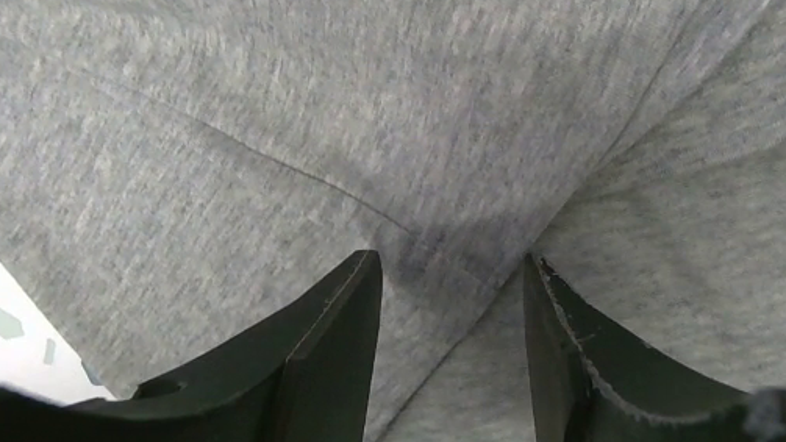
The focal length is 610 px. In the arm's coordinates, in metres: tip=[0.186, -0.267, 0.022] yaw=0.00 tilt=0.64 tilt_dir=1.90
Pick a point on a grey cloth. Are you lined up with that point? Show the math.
Grey cloth: pixel (638, 35)
Going straight down, the gripper lands at: (458, 253)
Offset right in the picture ≈ 0.040 m
Offset up in the picture ≈ 0.056 m
Picture right, in the arm's axes = (cos(yaw), sin(yaw)) = (cos(0.00), sin(0.00)) = (1.000, 0.000)
Picture up, in the arm's axes = (-sin(yaw), cos(yaw)) = (0.000, 1.000)
Move = offset right · picture right + offset up · picture up = 0.040 · (1.000, 0.000) + 0.056 · (0.000, 1.000) = (0.040, 0.056) m
Goal = tip + move = (0.186, -0.267) + (0.040, 0.056) = (0.226, -0.211) m
Distance to move = √(0.040² + 0.056²) = 0.069 m
Lined up (within 0.02 m)? 0.069 ≥ 0.02, so no
